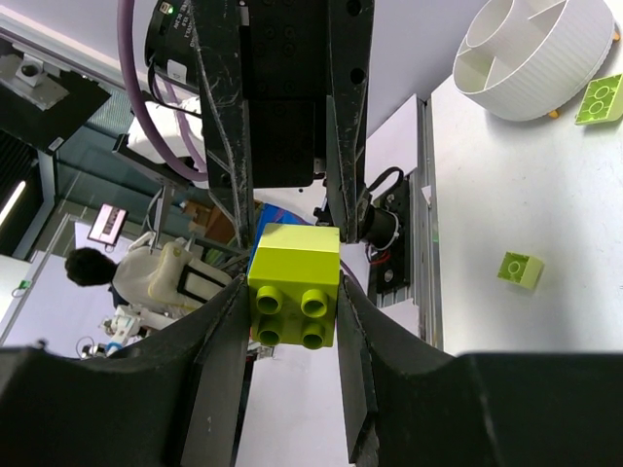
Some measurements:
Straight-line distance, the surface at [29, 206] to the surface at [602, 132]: 519.2 cm.
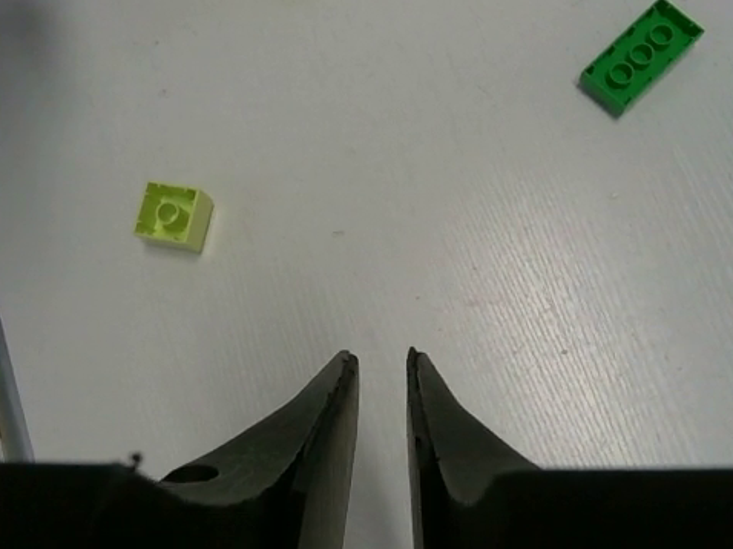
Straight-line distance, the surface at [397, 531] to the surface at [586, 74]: 26.4 cm.
